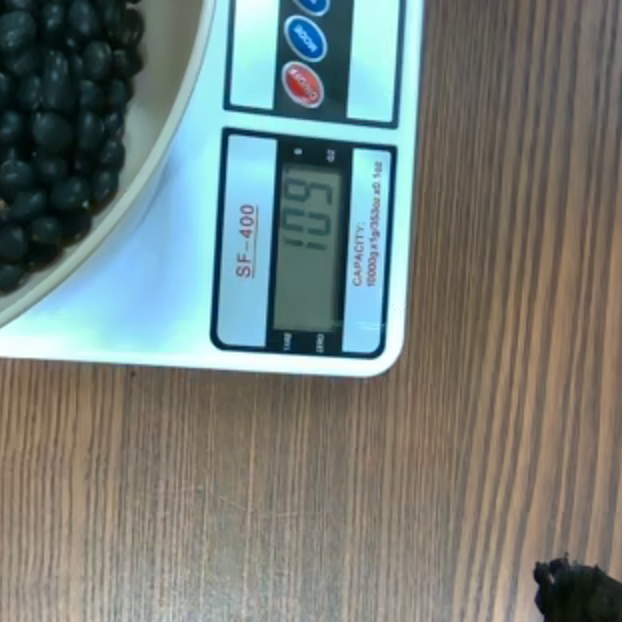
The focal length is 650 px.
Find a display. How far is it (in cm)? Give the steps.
Pixel: (305, 313)
Edge pixels: (306, 331), (309, 167)
Apparent span = sqrt((309 - 306)**2 + (331 - 167)**2) = 164 px
Actual span ~ 5.1 cm
Depth = focal length * actual span / apparent span = 650 * 5.1 / 164 = 20.2 cm
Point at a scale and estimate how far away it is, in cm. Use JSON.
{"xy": [251, 281], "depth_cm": 20.0}
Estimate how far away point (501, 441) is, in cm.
22.4
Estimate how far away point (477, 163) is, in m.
0.22
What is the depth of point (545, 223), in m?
0.22
